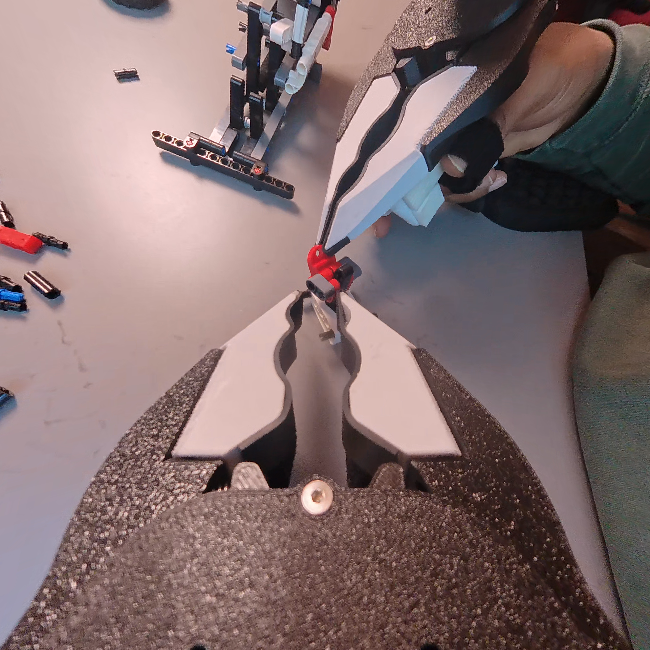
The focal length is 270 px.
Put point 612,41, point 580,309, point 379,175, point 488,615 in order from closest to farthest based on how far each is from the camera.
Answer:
point 488,615 < point 379,175 < point 612,41 < point 580,309

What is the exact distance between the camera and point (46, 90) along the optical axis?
0.193 m

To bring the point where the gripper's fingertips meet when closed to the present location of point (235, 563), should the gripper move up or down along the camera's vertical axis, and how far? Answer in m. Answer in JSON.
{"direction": "down", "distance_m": 0.053}

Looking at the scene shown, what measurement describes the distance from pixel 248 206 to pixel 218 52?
173mm

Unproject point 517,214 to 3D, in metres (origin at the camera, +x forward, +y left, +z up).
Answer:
(0.243, -0.171, 0.098)

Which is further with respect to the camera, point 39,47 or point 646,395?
point 39,47

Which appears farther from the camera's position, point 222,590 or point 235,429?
point 235,429

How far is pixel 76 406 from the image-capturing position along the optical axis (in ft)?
0.442

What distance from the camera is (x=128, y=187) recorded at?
0.597 feet

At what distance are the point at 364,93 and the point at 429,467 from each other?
0.194 meters

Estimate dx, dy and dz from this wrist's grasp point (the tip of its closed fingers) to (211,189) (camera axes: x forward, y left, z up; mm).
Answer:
(44, 82, 83)

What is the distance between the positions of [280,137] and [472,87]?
0.160m

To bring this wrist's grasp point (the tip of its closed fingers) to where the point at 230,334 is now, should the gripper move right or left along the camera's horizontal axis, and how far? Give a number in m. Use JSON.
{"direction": "left", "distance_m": 0.057}

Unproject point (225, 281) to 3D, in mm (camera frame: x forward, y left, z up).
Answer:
(175, 64, 28)

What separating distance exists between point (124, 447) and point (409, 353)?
0.278ft

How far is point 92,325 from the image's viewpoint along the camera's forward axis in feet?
0.488

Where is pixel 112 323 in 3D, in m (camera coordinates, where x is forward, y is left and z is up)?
(0.152, 0.118, 0.001)

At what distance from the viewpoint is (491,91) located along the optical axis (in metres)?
0.115

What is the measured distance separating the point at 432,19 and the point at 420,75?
0.070ft

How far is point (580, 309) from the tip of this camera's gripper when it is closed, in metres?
0.238

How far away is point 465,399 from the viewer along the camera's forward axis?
0.254 ft

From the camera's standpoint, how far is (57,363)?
0.457 feet

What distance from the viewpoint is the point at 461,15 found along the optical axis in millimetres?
127

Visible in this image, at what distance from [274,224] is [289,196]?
0.078 ft

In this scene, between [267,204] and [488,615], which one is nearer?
[488,615]

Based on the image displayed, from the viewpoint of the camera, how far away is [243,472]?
0.059m

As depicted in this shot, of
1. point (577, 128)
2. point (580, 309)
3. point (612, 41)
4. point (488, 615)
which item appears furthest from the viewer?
point (580, 309)
